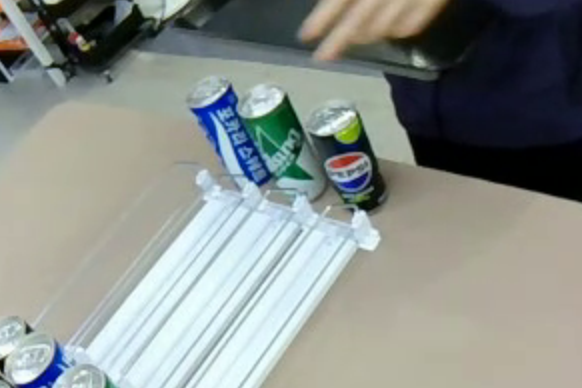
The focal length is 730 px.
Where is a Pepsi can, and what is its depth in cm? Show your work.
Position in the image: (335, 127)
Endpoints: (325, 167), (371, 147)
Apparent span = √((371 - 325)² + (167 - 147)²) = 50 px
Physical span ≈ 4.8 cm
Distance = focal length × physical span / apparent span = 730 × 4.8 / 50 = 70.1 cm
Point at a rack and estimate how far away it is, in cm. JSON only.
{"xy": [203, 313], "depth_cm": 72.8}
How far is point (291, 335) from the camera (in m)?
0.671
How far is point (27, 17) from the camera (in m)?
2.961
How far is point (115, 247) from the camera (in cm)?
86.1
